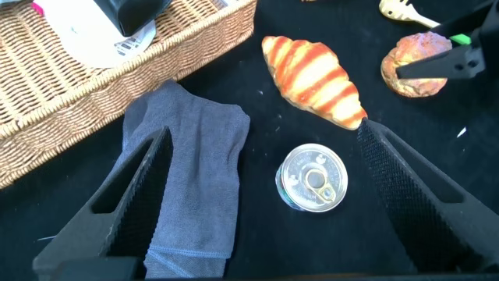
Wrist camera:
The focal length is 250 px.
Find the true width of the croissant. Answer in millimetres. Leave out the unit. 72
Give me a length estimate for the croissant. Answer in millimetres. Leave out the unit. 125
